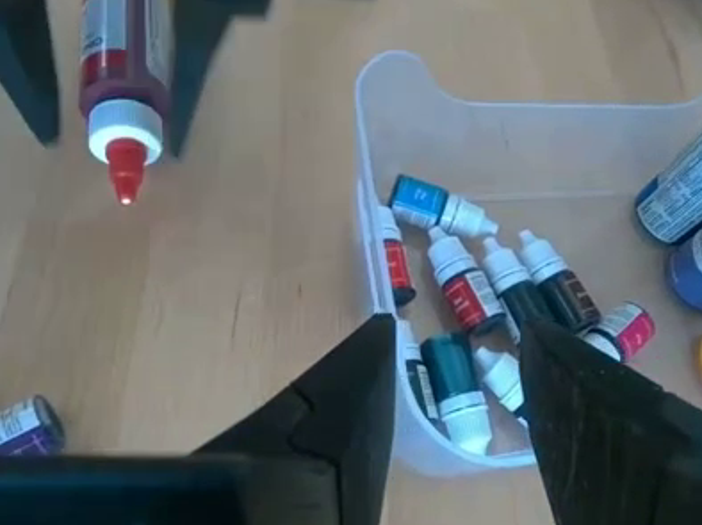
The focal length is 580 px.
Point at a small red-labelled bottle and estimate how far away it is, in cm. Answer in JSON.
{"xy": [127, 43], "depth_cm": 23.9}
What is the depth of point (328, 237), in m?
0.251
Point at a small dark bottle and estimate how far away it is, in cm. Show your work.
Pixel: (562, 290)
Edges: (521, 231), (585, 327)
Span in pixels = sqrt((585 - 521)**2 + (327 - 231)**2) = 115 px
Actual span ~ 5.1 cm
Distance from the camera = focal length * actual span / span in pixels = 580 * 5.1 / 115 = 25.7 cm
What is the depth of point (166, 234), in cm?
23.7
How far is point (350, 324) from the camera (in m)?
0.233
